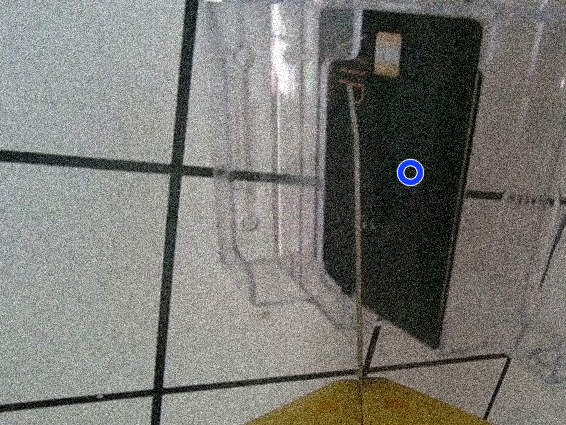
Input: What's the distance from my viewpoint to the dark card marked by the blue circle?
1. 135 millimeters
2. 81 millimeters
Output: 1. 135 millimeters
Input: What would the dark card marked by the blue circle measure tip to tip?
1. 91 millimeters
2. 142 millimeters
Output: 1. 91 millimeters
